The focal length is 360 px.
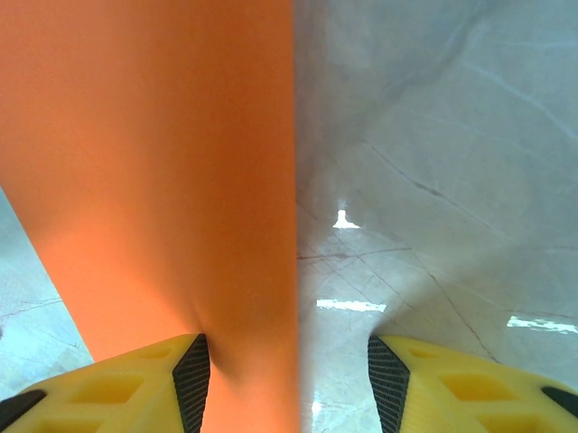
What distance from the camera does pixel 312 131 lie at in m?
0.06

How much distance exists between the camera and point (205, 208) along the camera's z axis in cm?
7.8

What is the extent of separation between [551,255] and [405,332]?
3.6 centimetres

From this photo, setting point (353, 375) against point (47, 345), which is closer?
point (353, 375)

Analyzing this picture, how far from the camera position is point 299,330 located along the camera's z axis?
0.317 feet

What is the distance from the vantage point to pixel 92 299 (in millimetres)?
118

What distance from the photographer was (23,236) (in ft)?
0.37

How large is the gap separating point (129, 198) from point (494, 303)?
0.08 metres

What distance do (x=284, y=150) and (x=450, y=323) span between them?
0.176 ft

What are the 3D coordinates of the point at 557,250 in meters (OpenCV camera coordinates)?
(0.048, 0.006, 0.062)

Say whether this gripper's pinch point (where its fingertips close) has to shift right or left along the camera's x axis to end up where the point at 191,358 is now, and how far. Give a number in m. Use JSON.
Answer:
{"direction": "left", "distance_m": 0.022}

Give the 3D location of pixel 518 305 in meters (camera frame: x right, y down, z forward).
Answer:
(0.047, 0.018, 0.071)

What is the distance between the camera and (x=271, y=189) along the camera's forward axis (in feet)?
0.24

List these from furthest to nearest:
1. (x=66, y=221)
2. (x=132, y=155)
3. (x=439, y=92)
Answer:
(x=66, y=221) > (x=132, y=155) > (x=439, y=92)

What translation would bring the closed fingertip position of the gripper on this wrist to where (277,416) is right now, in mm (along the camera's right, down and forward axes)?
(-4, 32, 26)

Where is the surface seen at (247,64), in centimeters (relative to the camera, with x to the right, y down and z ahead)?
(-0.6, -2.6, 5.9)

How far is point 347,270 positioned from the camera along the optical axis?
7.9cm

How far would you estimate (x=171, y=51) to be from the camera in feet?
0.20

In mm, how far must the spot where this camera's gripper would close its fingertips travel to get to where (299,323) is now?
8

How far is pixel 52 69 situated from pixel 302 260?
0.217ft

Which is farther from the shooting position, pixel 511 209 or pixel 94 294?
pixel 94 294

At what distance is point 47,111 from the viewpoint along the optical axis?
0.257 ft

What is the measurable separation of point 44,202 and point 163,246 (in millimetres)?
38

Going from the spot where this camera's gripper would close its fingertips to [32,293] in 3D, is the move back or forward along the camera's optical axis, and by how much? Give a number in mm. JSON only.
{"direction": "forward", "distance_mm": 40}

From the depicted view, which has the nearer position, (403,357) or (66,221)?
(403,357)

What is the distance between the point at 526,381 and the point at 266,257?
0.06 m

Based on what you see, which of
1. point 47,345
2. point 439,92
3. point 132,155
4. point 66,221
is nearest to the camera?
point 439,92
